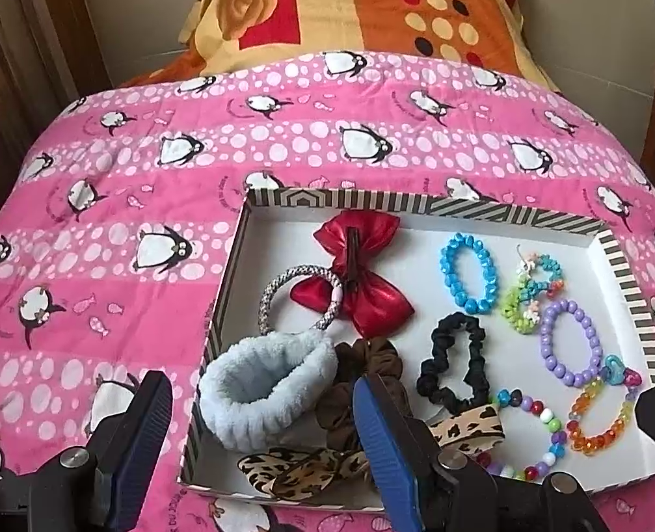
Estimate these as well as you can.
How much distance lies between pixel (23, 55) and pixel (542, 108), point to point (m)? 0.821 m
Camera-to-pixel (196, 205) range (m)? 0.351 m
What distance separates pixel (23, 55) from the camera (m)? 0.476 m
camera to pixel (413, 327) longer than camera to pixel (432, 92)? nope
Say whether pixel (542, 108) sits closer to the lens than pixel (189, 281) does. nope
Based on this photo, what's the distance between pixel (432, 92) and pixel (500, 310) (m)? 0.297 m
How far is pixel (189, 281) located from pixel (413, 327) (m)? 0.171 m
